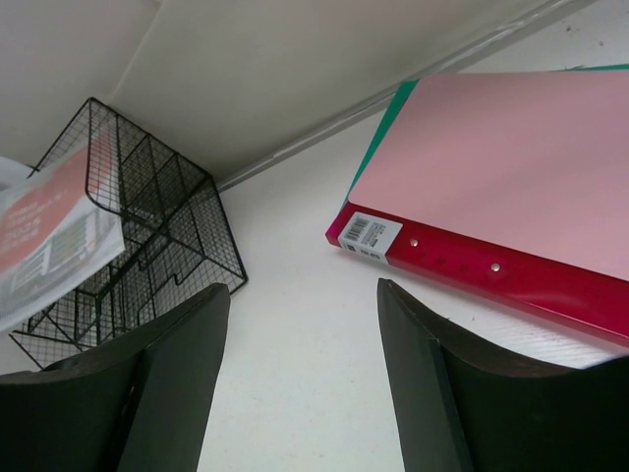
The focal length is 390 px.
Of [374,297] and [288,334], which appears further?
[288,334]

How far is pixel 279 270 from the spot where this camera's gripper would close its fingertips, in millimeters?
417

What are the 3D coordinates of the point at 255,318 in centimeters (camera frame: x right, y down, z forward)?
(-8.8, 11.3, 55.4)

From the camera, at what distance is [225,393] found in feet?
1.744

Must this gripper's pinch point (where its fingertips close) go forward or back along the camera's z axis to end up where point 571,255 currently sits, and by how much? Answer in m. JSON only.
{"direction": "forward", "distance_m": 0.171}

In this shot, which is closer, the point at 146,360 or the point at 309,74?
the point at 146,360

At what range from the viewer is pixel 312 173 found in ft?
1.974

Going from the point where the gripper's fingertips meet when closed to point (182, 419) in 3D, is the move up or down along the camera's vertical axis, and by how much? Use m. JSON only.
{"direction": "down", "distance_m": 0.026}

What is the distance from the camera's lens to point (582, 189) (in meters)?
0.342

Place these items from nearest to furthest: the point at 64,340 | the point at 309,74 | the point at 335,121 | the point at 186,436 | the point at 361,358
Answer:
the point at 186,436 → the point at 361,358 → the point at 309,74 → the point at 335,121 → the point at 64,340

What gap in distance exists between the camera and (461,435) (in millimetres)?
65

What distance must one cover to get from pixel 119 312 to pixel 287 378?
0.477 metres

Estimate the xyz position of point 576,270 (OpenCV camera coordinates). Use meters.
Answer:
(0.211, 0.026, 0.313)

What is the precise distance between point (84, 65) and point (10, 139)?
259 mm

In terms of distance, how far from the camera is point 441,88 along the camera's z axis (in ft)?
1.660

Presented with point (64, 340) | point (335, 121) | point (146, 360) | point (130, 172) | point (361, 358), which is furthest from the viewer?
point (64, 340)

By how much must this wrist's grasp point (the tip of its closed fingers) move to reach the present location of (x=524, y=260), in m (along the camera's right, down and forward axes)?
(0.188, -0.001, 0.191)

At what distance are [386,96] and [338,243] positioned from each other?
9.82 inches

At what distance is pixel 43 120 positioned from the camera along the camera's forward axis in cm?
65.6

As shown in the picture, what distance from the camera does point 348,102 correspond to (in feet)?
2.026

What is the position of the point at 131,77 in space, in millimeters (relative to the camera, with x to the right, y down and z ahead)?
(-272, -237, 564)

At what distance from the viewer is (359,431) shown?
0.402 metres

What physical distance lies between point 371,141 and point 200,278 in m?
0.364

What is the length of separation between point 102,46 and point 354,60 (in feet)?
1.154

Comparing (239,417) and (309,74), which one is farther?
(309,74)

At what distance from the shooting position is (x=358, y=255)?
0.490 metres

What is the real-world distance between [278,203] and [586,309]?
1.435ft
